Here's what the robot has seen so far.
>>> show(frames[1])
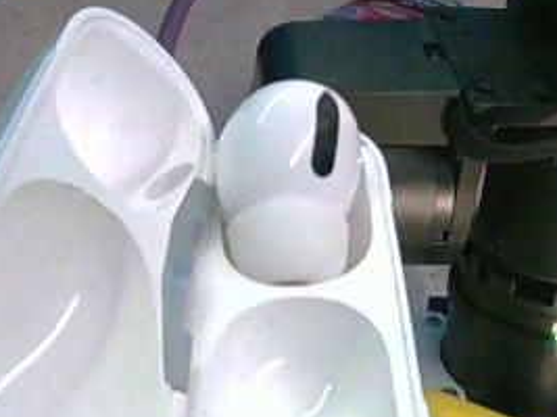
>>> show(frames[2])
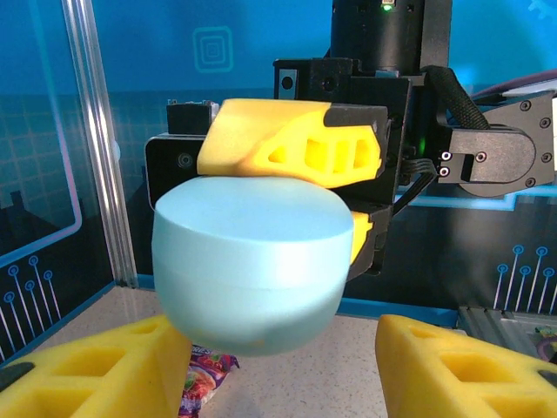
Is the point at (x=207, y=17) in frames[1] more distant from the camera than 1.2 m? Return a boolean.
False

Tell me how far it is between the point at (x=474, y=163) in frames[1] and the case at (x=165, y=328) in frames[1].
Approximately 0.164 m.

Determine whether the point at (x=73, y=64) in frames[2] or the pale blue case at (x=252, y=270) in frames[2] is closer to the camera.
The pale blue case at (x=252, y=270) in frames[2].

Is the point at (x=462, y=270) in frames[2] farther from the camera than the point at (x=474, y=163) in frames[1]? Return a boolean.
True

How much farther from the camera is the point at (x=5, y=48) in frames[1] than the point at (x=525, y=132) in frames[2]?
0.382 m.

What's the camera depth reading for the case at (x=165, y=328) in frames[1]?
Approximately 0.066 m.

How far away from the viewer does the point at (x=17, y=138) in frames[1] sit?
Approximately 0.064 m.

